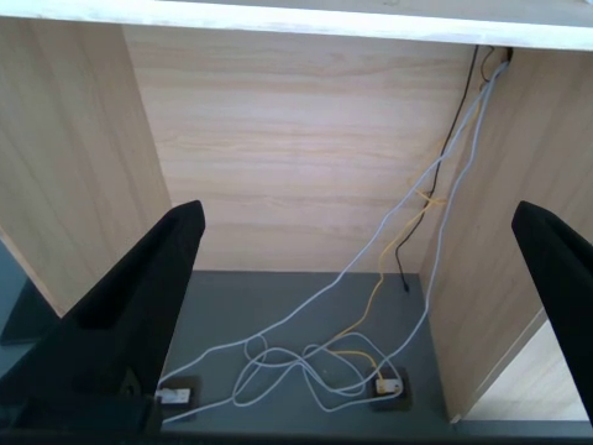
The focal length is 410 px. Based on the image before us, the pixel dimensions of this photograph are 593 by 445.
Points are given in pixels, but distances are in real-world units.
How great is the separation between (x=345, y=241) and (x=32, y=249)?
2.364ft

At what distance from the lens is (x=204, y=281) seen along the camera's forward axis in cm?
117.5

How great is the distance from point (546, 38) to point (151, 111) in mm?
739

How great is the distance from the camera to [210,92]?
0.830 metres

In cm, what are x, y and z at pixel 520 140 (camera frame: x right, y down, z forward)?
(37.5, -13.6, 66.7)

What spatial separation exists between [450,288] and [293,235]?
1.360ft

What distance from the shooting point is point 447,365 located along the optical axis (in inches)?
37.37

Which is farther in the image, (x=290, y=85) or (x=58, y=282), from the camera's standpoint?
(x=290, y=85)

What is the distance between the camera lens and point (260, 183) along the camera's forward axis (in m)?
0.983

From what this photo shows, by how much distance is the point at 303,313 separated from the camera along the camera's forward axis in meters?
1.106

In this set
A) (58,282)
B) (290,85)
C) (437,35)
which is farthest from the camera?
(290,85)

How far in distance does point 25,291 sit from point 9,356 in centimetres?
17.4

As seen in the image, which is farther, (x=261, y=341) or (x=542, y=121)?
(x=261, y=341)

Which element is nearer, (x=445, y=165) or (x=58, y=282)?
(x=58, y=282)

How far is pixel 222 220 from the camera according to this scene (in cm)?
106.9

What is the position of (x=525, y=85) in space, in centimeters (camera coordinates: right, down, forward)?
(37.9, -22.5, 66.1)

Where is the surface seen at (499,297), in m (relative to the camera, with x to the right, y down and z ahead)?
(0.370, 0.137, 0.725)

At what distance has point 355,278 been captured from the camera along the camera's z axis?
1167mm

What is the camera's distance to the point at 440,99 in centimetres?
81.2

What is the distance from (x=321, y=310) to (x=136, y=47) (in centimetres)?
73.3

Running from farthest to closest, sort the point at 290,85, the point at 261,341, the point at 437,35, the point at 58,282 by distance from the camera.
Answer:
the point at 261,341 > the point at 290,85 > the point at 58,282 > the point at 437,35

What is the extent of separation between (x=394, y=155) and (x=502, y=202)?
0.265m

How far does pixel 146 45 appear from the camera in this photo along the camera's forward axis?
0.773 m
